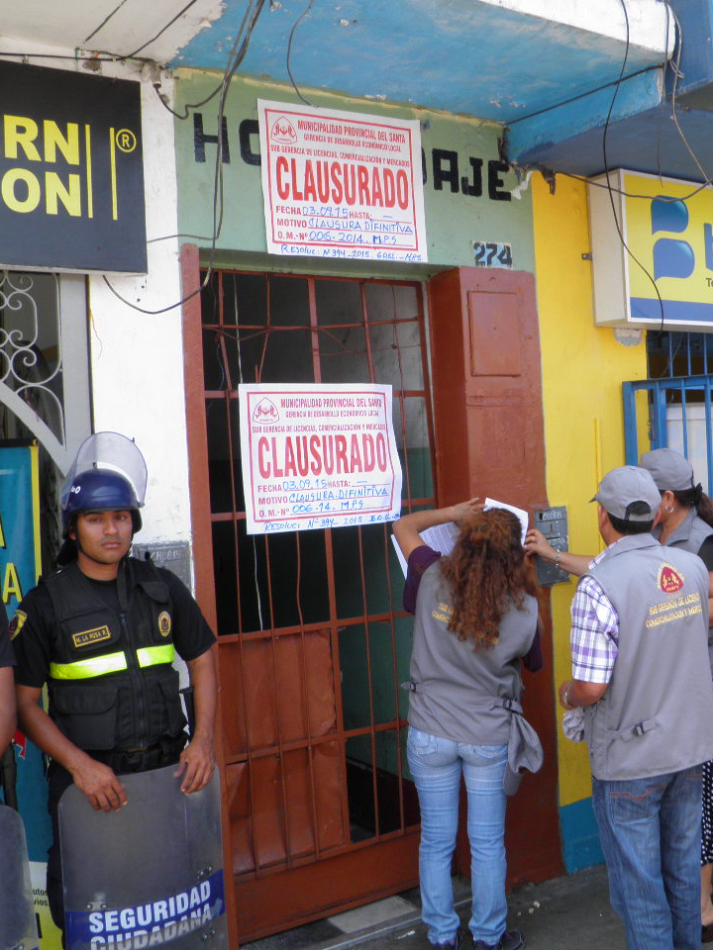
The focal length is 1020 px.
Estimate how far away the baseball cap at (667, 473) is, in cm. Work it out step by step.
Edges: (639, 465), (691, 465)
Physical size ~ 18.1 cm
Size in the image = 691 - 639 = 52 px
Distance from the camera = focal length * physical size / size in the image = 1020 * 18.1 / 52 = 355.0 cm
